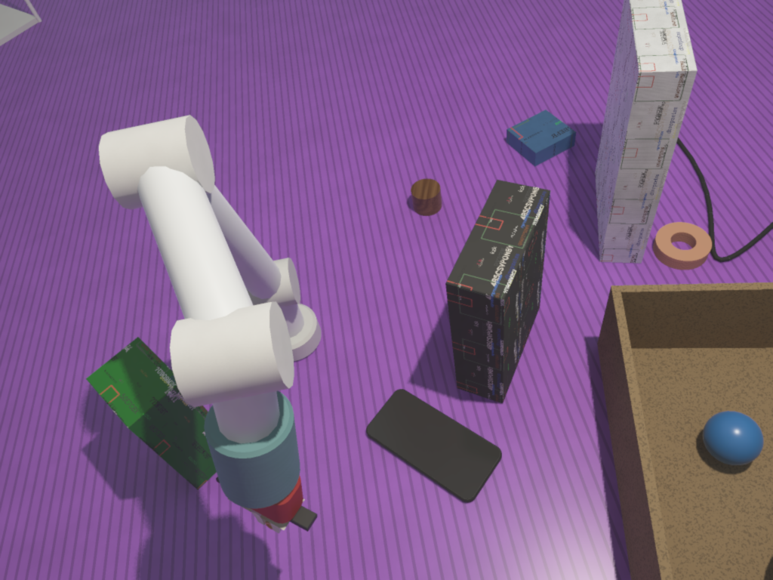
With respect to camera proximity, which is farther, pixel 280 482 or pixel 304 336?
pixel 304 336

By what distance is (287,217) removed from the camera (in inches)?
38.76

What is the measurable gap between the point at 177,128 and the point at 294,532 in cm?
45.8

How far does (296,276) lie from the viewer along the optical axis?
0.761 m

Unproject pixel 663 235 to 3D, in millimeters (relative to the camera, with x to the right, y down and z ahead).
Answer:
(377, -74, 829)

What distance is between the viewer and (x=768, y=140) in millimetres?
933

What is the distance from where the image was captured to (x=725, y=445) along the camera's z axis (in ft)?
2.035

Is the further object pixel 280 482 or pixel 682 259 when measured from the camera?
pixel 682 259

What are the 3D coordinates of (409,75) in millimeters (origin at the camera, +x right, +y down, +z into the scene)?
(44, -414, 1174)

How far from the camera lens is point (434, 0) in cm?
133.0

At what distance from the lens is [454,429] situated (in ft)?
2.346

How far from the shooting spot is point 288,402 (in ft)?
1.507

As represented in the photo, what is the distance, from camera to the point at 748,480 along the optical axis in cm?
63.9

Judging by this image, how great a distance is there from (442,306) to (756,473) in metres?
0.405

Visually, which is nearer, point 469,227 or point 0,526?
point 0,526

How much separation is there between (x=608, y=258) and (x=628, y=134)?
0.211 m

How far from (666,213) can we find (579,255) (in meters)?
0.149
